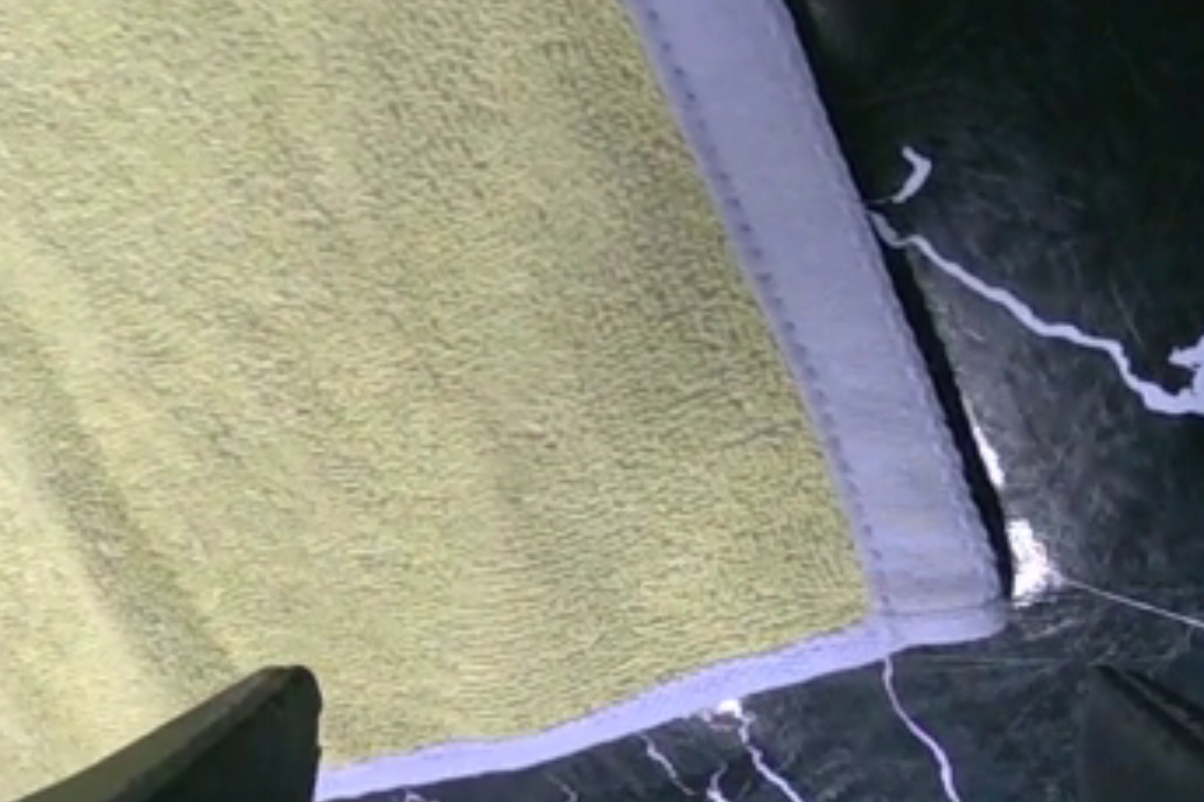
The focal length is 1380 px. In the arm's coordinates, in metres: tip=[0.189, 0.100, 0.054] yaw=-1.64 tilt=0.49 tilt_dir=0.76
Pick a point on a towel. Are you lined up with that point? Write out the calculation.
Towel: pixel (162, 257)
Where the gripper would land: (820, 508)
Offset right in the image ≈ -0.100 m
Offset up in the image ≈ 0.025 m
Image right, in the arm's axes = (cos(yaw), sin(yaw)) = (cos(-1.64), sin(-1.64)) = (-0.069, -0.998)
Image up, in the arm's axes = (-sin(yaw), cos(yaw)) = (0.998, -0.069)
Move = offset right · image right + offset up · image up = -0.100 · (-0.069, -0.998) + 0.025 · (0.998, -0.069) = (0.032, 0.098) m
Target = tip + move = (0.189, 0.100) + (0.032, 0.098) = (0.221, 0.198) m
Length of the move = √(0.032² + 0.098²) = 0.103 m
Lined up (within 0.02 m)? 0.103 ≥ 0.02, so no
